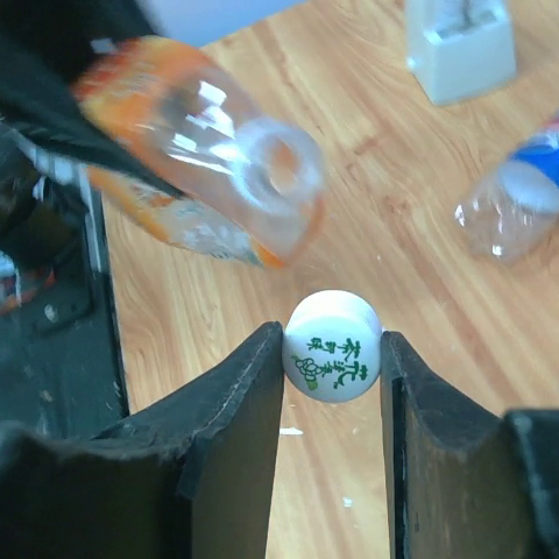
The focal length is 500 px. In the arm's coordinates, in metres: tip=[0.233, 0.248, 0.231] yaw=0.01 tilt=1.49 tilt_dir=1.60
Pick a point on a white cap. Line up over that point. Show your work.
White cap: at (331, 342)
Spot straight below the gripper: (332, 337)
Error right in the image: about 0.002 m
Error up in the image: about -0.007 m
Image right, in the arm's axes = (cos(yaw), sin(yaw)) = (cos(0.01), sin(0.01)) = (1.000, 0.010)
Image up, in the arm's axes = (-sin(yaw), cos(yaw)) = (-0.010, 1.000)
Move = error right * image right + error up * image up = 0.002 * (1.000, 0.010) + (-0.007) * (-0.010, 1.000) = (0.002, -0.007) m
Goal = tip + move = (0.233, 0.248) + (0.002, -0.007) = (0.235, 0.241) m
Distance to move = sqrt(0.002^2 + (-0.007)^2) = 0.007 m
Lined up before the move (within 0.02 m)? 0.007 < 0.02, so yes
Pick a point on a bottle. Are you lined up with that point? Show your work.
Bottle: at (510, 212)
Spot straight below the gripper: (332, 337)
Error right in the image: about 0.094 m
Error up in the image: about 0.177 m
Image right, in the arm's axes = (cos(yaw), sin(yaw)) = (cos(0.01), sin(0.01)) = (1.000, 0.010)
Image up, in the arm's axes = (-sin(yaw), cos(yaw)) = (-0.010, 1.000)
Move = error right * image right + error up * image up = 0.094 * (1.000, 0.010) + 0.177 * (-0.010, 1.000) = (0.092, 0.178) m
Goal = tip + move = (0.233, 0.248) + (0.092, 0.178) = (0.325, 0.426) m
Distance to move = sqrt(0.092^2 + 0.178^2) = 0.200 m
Lined up (within 0.02 m)? 0.200 >= 0.02, so no
